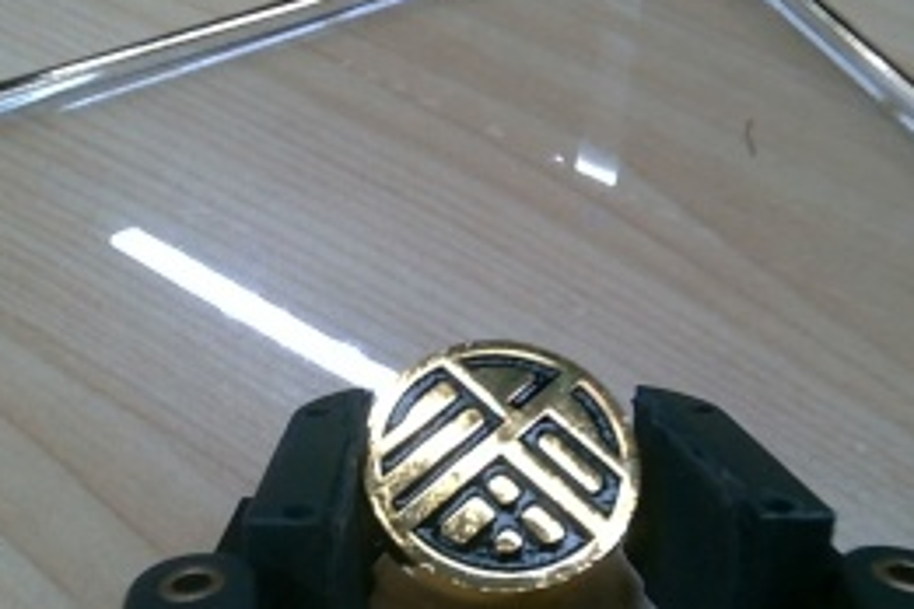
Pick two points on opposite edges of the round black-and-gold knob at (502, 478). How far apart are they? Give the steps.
Physical size ≈ 2.9 cm
Edge pixels: (502, 344), (502, 589)
Size in the image = 589 - 344 = 245 px
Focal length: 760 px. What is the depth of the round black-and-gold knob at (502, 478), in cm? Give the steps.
Distance = focal length · physical size / size in the image = 760 · 2.9 / 245 = 9.0 cm
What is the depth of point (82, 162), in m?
0.15
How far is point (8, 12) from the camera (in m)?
0.17
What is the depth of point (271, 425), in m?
0.12
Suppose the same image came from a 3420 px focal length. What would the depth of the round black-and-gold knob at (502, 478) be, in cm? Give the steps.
Distance = focal length · physical size / size in the image = 3420 · 2.9 / 245 = 40.5 cm
